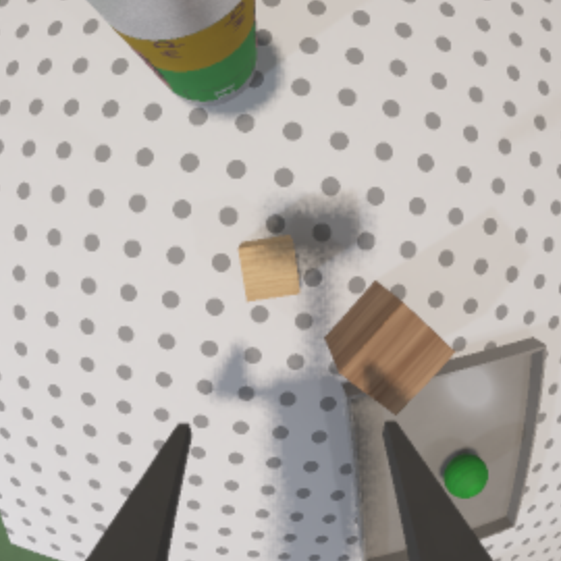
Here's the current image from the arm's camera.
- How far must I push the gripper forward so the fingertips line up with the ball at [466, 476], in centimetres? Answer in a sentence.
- Moving straight along its axis, the tool tip reaches the level of the ball at [466, 476] after 6.8 cm.
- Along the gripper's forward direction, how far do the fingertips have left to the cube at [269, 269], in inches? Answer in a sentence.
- The fingertips would come level with the cube at [269, 269] after a forward move of 4.2 in.
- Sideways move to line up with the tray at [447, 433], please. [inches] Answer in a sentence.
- The left/right displacement of the tray at [447, 433] relative to the tool tip is 5.4 in to the right.
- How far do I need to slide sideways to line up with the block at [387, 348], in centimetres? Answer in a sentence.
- The sideways correction needed to align the end effector with the block at [387, 348] is 5.7 cm to the right.
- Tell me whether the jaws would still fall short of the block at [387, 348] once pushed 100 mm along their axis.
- No
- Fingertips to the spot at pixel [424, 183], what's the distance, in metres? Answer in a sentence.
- The gap from the gripper tips to the spot at pixel [424, 183] is around 0.191 m.
